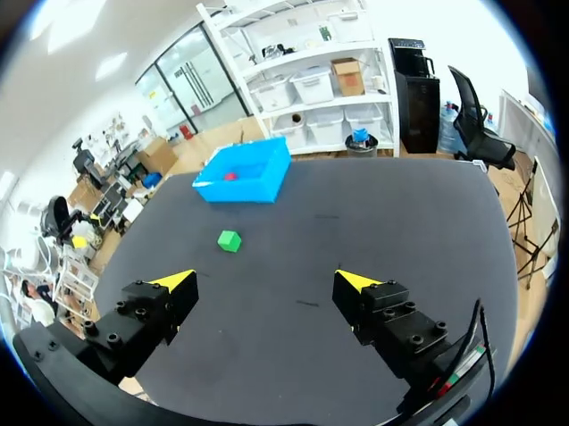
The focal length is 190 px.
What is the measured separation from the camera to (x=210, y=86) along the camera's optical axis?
2918mm

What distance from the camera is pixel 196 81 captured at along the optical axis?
2841 mm

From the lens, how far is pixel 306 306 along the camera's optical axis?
0.25 m

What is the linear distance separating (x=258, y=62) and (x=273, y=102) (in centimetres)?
43.0

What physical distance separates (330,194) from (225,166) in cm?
35.0

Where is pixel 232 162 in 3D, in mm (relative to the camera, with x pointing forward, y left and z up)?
(568, 163, 158)

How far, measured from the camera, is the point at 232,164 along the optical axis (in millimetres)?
572

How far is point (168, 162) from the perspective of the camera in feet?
9.74

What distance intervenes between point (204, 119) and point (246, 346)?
4362mm

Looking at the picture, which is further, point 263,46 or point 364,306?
point 263,46

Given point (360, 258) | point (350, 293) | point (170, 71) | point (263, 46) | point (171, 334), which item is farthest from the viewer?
point (170, 71)

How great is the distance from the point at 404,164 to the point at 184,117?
4.62 m

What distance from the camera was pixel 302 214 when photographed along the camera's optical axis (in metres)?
0.36

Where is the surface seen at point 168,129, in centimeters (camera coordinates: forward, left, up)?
(385.2, 296.9, 216.5)

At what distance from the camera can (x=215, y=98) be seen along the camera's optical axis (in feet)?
10.29

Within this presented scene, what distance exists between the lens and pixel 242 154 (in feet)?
1.75

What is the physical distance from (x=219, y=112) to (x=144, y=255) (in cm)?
381.1

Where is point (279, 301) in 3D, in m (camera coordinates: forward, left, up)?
(0.266, 0.007, -0.135)

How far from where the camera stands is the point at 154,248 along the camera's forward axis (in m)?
0.45

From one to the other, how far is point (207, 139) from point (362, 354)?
362.8 cm

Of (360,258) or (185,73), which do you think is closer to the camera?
(360,258)

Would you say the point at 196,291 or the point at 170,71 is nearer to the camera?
the point at 196,291

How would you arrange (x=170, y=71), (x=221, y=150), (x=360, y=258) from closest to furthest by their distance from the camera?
1. (x=360, y=258)
2. (x=221, y=150)
3. (x=170, y=71)
